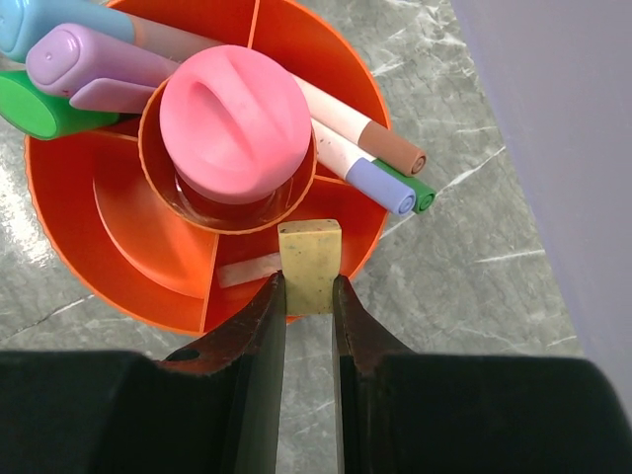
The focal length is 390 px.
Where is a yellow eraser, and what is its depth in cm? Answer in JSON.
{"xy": [310, 244], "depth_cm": 14.1}
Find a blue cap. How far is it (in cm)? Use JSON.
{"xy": [367, 178], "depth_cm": 16.3}
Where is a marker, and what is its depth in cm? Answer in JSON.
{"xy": [27, 19], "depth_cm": 11.2}
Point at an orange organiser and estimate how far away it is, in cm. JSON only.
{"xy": [148, 254], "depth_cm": 21.1}
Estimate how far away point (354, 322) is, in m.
0.095
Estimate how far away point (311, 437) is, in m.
0.270
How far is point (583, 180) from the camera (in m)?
0.268
